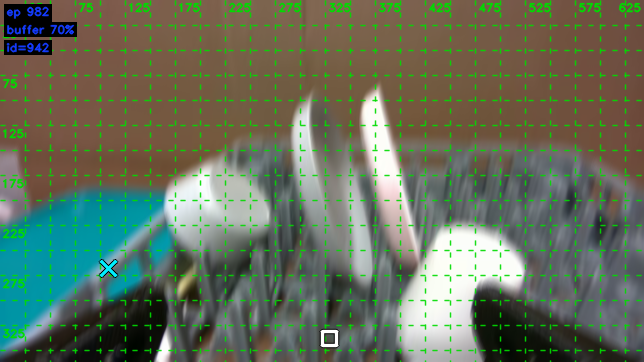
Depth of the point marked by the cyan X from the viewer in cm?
about 24.3 centimetres
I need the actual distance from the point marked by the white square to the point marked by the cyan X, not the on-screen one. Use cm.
about 18.5 centimetres
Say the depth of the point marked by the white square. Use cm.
about 28.0 centimetres
